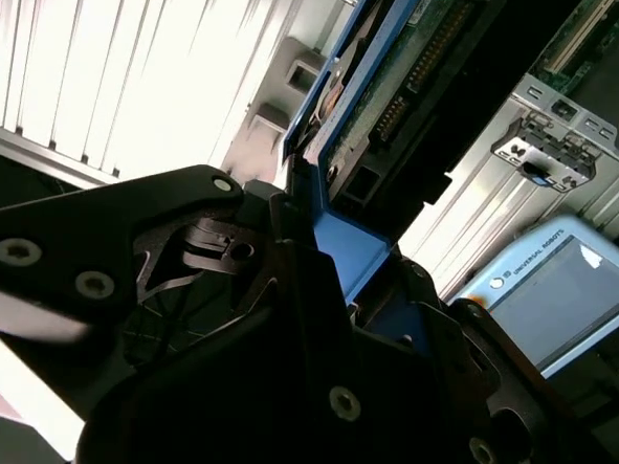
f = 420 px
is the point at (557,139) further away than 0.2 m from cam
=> yes
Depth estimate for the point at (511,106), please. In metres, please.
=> approximately 0.469 m
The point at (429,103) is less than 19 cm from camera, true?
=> yes
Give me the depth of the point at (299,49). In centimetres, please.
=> approximately 43.5 cm
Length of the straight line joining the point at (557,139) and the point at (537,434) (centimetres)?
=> approximately 33.6 cm
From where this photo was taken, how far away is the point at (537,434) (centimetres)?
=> approximately 9.7 cm
